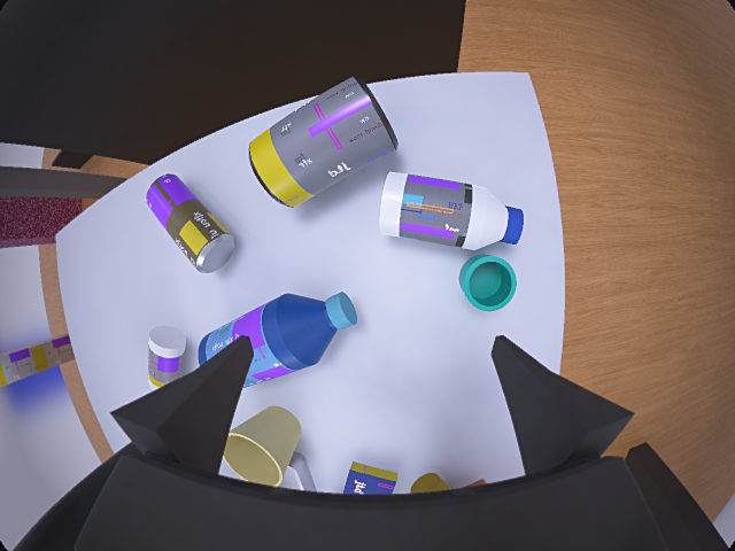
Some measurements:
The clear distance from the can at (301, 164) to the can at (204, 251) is 77 mm.
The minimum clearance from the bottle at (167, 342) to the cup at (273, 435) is 123 mm.
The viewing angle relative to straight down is 14 deg.
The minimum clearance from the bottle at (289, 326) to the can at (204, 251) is 58 mm.
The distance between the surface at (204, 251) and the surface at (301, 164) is 133 mm.
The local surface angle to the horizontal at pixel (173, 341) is 90 deg.
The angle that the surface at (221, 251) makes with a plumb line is 0 deg.
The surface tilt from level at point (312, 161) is 41 deg.
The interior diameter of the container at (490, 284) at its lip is 36 mm.
